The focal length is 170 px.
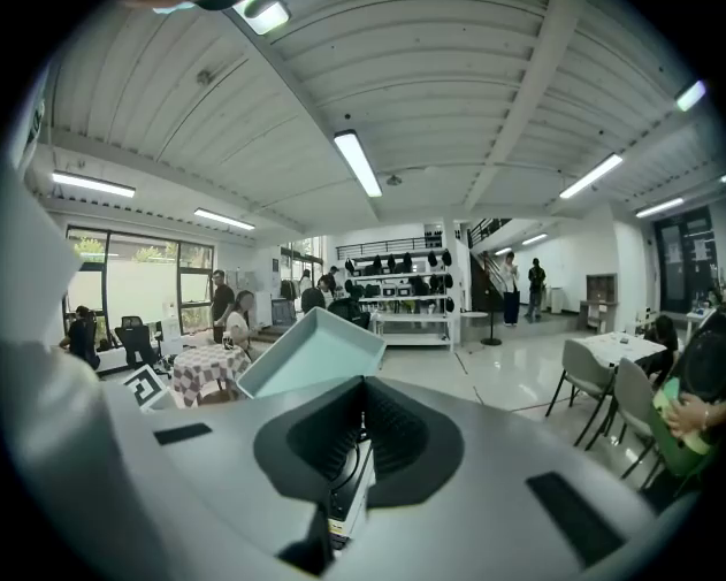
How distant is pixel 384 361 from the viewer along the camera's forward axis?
111.03 inches

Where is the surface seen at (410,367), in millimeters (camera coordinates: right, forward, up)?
(739, 2546, -1215)

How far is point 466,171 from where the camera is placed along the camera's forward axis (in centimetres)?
224.4

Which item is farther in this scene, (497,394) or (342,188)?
(342,188)

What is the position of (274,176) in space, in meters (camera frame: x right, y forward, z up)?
(-1.381, 2.247, 1.767)

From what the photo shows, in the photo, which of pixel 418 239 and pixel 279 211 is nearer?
pixel 279 211

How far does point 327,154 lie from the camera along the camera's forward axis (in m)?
1.946

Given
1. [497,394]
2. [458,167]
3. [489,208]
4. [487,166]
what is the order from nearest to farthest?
[497,394], [487,166], [458,167], [489,208]

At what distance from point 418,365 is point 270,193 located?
3922 millimetres

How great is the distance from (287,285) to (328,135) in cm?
459.4

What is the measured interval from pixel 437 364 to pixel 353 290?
2082 mm

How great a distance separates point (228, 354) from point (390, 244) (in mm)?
4450

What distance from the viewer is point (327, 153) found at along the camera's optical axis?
192.1cm

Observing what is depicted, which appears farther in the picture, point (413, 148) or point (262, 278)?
point (262, 278)

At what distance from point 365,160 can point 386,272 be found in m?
2.137

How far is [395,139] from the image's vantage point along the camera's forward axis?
172.9 cm

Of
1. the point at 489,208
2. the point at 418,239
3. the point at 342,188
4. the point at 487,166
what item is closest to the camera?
the point at 487,166

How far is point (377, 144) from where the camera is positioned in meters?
1.819

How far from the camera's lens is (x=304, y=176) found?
2.359 metres

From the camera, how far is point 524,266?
12.545ft

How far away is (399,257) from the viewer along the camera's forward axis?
330.2cm

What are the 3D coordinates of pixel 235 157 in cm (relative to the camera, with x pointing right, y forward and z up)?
(-170.0, 165.4, 176.6)

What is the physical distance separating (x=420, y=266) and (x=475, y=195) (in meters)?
1.782
